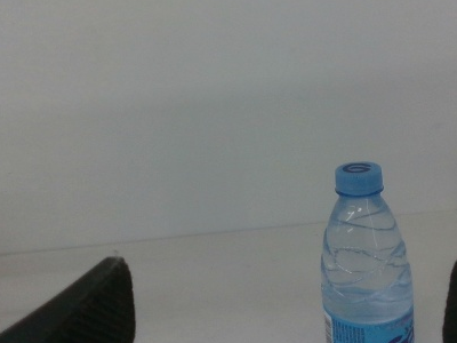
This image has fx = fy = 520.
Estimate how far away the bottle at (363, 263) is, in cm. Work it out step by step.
Physical size ≈ 6.1 cm
Endpoints: (321, 263), (408, 263)
Size in pixels = 408 − 321 = 87 px
Depth = focal length × physical size ÷ size in pixels = 520 × 6.1 ÷ 87 = 36.5 cm
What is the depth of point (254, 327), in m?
0.474
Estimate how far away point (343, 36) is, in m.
0.589
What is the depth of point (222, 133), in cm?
63.0
